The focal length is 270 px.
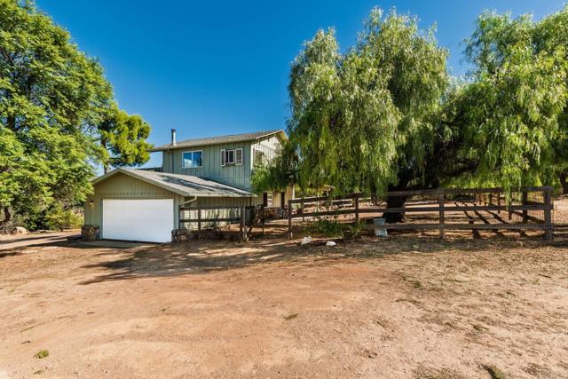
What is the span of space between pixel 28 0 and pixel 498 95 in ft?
55.5

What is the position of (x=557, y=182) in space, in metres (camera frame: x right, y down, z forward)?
(12.56, -0.33, 12.16)

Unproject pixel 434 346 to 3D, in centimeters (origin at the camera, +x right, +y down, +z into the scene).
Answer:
(171, 179, 302)

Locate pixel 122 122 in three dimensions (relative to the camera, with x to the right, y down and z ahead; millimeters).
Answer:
(-16172, -6646, 26469)

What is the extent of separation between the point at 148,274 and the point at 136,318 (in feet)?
10.9

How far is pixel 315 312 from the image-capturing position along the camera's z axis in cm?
401

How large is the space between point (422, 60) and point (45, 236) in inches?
869

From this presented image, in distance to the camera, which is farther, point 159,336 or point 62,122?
point 62,122

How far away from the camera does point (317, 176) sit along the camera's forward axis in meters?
9.70

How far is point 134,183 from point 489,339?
48.6 feet

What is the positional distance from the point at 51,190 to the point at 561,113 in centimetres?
1860

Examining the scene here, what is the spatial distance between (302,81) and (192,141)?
12.2 metres

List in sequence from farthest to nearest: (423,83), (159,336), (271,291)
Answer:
1. (423,83)
2. (271,291)
3. (159,336)

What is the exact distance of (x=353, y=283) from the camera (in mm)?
5355

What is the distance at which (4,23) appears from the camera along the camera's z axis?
30.6 ft

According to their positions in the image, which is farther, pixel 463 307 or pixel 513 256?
pixel 513 256

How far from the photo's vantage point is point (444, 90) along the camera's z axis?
31.3 feet

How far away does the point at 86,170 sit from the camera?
1112 centimetres

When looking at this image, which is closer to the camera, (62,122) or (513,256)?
(513,256)

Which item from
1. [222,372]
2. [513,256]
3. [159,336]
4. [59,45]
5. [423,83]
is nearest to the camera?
[222,372]

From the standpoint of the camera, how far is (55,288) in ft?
20.6

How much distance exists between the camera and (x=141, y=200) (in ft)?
44.5

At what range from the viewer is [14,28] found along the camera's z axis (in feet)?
31.1
